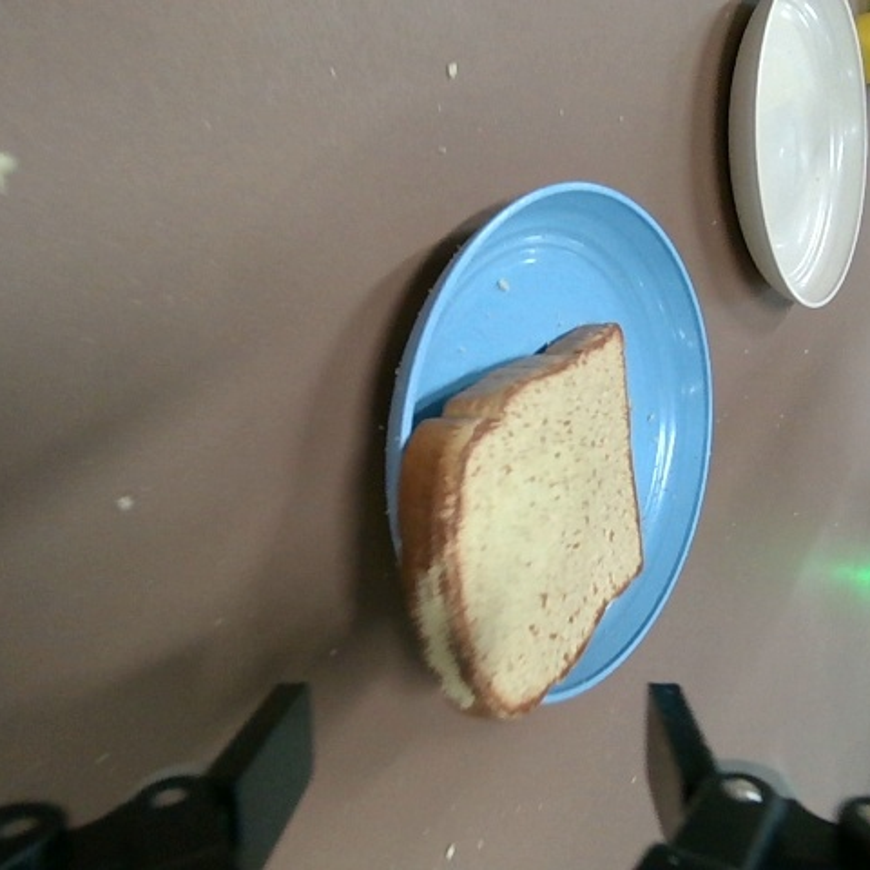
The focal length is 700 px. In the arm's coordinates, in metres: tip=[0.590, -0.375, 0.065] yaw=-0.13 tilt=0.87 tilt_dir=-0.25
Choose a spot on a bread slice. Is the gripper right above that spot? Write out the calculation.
Bread slice: pixel (521, 506)
Going straight down, the gripper lands at: (299, 622)
Gap right in the image ≈ 0.055 m
Gap up in the image ≈ 0.031 m
Image right, in the arm's axes = (cos(yaw), sin(yaw)) = (cos(-0.13), sin(-0.13)) = (0.992, -0.130)
Image up, in the arm's axes = (-sin(yaw), cos(yaw)) = (0.130, 0.992)
Move = gap right × image right + gap up × image up = 0.055 × (0.992, -0.130) + 0.031 × (0.130, 0.992) = (0.059, 0.024) m
Target = tip + move = (0.590, -0.375) + (0.059, 0.024) = (0.649, -0.351) m
Distance to move = √(0.059² + 0.024²) = 0.064 m
Lined up (within 0.02 m)? 0.064 ≥ 0.02, so no
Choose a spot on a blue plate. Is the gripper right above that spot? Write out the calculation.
Blue plate: pixel (573, 254)
Going straight down, the gripper lands at: (299, 622)
Gap right in the image ≈ 0.130 m
Gap up in the image ≈ 0.115 m
Image right, in the arm's axes = (cos(yaw), sin(yaw)) = (cos(-0.13), sin(-0.13)) = (0.992, -0.130)
Image up, in the arm's axes = (-sin(yaw), cos(yaw)) = (0.130, 0.992)
Move = gap right × image right + gap up × image up = 0.130 × (0.992, -0.130) + 0.115 × (0.130, 0.992) = (0.144, 0.097) m
Target = tip + move = (0.590, -0.375) + (0.144, 0.097) = (0.734, -0.278) m
Distance to move = √(0.144² + 0.097²) = 0.174 m
Lined up (within 0.02 m)? 0.174 ≥ 0.02, so no
